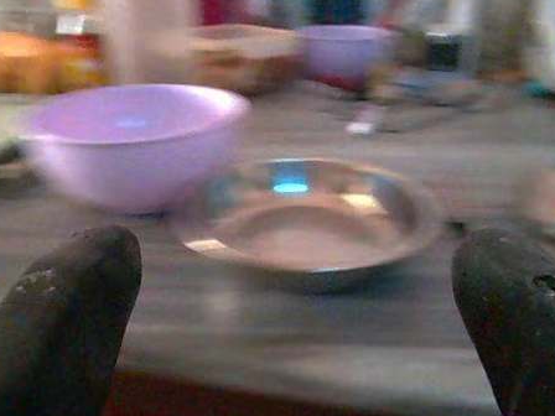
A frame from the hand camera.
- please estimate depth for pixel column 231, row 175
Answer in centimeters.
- Roughly 32.8 cm from the viewpoint.
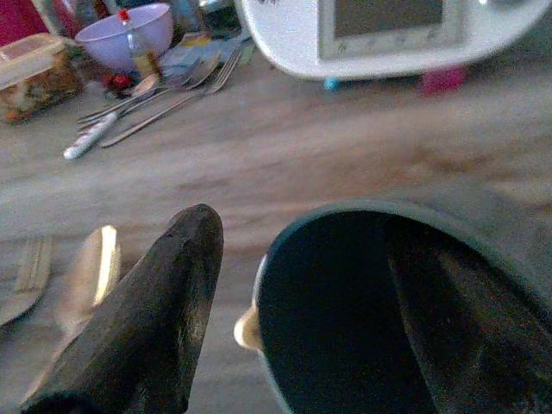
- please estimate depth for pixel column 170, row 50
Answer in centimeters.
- Roughly 51.3 cm from the viewpoint.
